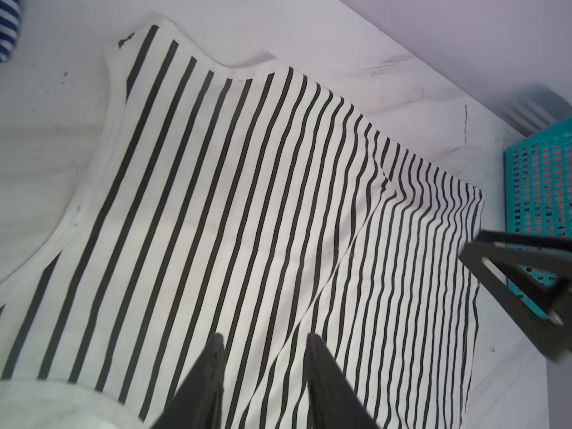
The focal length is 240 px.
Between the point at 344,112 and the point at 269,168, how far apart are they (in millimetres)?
130

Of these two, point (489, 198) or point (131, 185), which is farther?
point (489, 198)

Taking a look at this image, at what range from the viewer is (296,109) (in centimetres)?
27.3

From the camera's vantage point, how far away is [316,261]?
26.7 cm

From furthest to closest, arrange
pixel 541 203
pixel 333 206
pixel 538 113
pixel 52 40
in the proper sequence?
pixel 538 113 > pixel 541 203 > pixel 333 206 > pixel 52 40

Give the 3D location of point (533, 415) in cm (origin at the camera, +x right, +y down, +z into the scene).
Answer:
(42.6, 32.6, 45.6)

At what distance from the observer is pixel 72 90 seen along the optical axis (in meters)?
0.174

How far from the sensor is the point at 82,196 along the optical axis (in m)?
0.171

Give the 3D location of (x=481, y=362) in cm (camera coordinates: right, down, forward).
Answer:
(29.8, 21.3, 39.7)

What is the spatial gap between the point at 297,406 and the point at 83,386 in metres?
0.184

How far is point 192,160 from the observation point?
21.3 centimetres

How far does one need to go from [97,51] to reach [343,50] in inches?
10.76

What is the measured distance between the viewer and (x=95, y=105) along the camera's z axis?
180mm

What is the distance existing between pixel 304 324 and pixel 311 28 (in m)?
0.320

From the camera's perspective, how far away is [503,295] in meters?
0.189

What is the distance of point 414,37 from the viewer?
39.3cm

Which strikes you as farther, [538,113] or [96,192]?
[538,113]

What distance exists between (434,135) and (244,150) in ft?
1.051

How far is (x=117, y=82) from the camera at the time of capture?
0.189 meters

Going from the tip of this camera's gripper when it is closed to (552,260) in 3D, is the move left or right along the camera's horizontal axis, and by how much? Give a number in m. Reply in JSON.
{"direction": "right", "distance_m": 0.177}

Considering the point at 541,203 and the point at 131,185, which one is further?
the point at 541,203

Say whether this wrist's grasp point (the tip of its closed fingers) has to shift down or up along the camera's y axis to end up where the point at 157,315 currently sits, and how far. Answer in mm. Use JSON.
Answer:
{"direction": "down", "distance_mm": 26}

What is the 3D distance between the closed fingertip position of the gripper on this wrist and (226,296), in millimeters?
133

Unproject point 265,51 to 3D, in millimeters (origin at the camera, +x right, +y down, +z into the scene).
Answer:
(-23, -166, 260)

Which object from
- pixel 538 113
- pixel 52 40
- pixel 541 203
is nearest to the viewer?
pixel 52 40

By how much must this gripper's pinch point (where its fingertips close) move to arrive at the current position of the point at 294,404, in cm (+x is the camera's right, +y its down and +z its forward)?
(1.5, 12.4, 14.5)

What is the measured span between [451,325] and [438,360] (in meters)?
0.053
